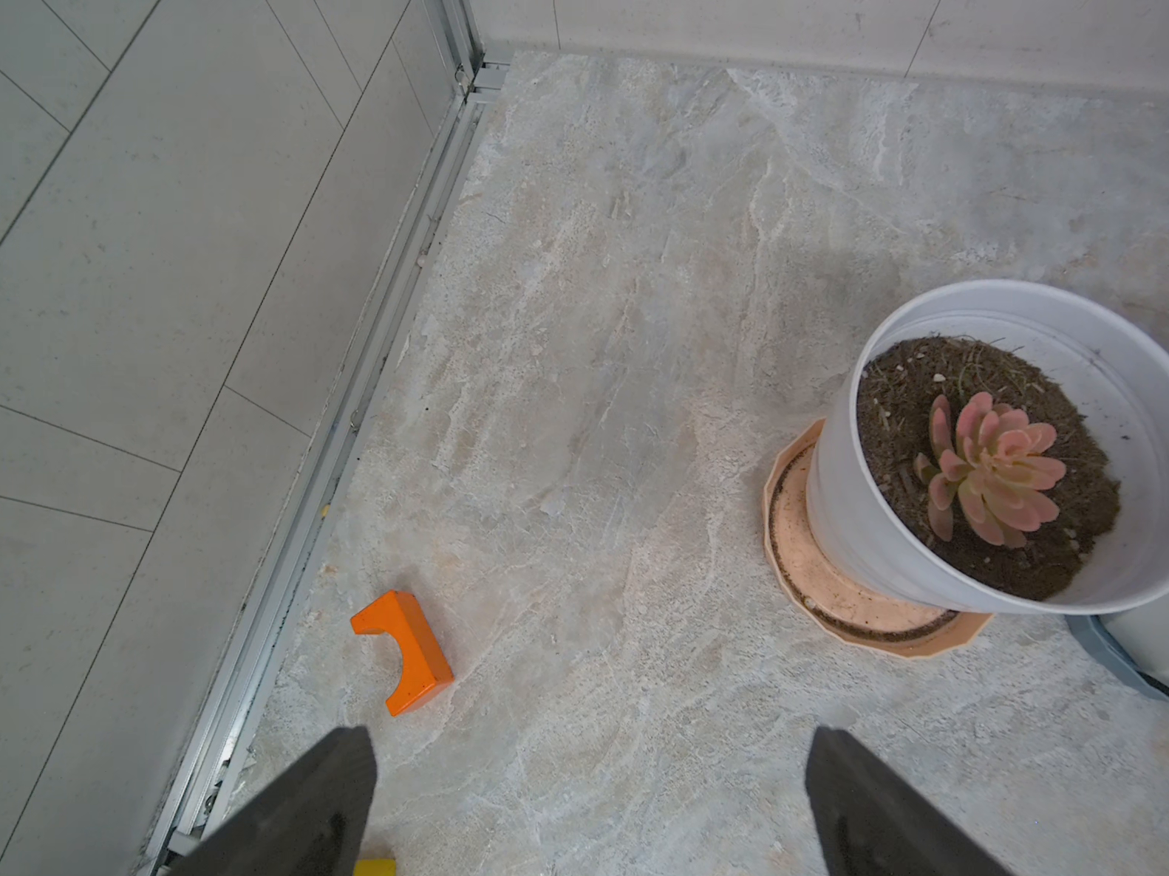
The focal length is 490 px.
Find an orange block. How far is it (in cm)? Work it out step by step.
Position in the image: (391, 617)
Opposite edges: (376, 600), (425, 702)
Size in the image = √((425 − 376)² + (702 − 600)²) = 113 px
Actual size ≈ 6.0 cm
Depth = focal length × actual size ÷ size in the image = 490 × 6.0 ÷ 113 = 26.0 cm
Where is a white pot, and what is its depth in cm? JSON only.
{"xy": [1130, 389], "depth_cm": 20.6}
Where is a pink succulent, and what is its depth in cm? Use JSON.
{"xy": [997, 472], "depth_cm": 20.7}
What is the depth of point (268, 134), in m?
0.320
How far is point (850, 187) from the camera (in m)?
0.378
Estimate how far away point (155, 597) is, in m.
0.305
